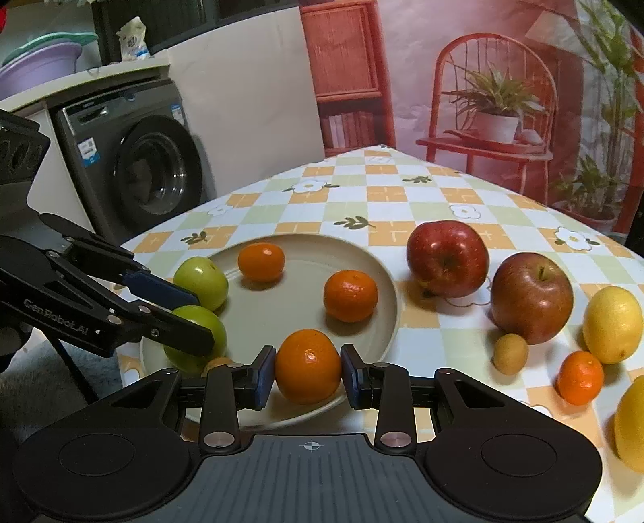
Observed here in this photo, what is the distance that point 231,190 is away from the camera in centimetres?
132.3

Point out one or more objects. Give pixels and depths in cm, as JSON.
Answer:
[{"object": "mandarin", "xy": [308, 365], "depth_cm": 12.9}]

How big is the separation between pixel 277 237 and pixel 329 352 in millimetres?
179

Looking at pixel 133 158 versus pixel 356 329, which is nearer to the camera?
pixel 356 329

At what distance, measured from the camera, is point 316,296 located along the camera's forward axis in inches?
9.78

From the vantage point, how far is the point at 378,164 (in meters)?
0.508

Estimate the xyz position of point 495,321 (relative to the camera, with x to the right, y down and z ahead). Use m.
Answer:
(0.137, 0.029, 0.190)

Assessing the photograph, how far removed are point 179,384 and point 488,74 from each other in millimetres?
936

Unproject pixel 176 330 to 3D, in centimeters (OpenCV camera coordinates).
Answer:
(-7.5, 2.7, 15.7)

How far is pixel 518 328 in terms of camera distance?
0.164 m

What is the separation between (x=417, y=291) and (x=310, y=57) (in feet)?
2.475

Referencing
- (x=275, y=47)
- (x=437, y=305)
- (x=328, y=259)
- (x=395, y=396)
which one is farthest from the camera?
(x=275, y=47)

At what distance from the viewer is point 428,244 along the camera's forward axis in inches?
8.27

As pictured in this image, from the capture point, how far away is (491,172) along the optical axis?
748 mm

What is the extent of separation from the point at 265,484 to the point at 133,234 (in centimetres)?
106.7

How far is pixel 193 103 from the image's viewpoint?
107.2cm

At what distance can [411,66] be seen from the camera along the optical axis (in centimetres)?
61.9

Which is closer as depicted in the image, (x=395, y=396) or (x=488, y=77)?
(x=395, y=396)
